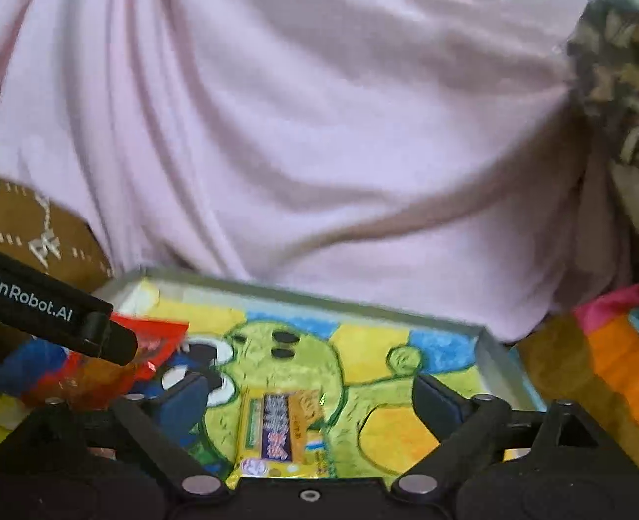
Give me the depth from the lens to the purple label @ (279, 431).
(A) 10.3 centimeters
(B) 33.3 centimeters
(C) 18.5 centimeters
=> C
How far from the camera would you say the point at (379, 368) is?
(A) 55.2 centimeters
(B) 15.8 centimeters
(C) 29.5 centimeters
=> C
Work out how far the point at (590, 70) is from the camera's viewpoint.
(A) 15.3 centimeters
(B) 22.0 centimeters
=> B
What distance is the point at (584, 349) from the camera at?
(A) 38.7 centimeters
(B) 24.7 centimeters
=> B
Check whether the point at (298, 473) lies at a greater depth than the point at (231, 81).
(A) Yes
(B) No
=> B
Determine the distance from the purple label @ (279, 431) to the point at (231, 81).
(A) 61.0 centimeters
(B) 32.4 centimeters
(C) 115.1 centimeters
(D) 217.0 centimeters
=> B
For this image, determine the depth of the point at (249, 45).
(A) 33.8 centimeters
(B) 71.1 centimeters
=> A
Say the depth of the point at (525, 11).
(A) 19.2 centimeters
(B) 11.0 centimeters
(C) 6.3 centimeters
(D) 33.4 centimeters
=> D
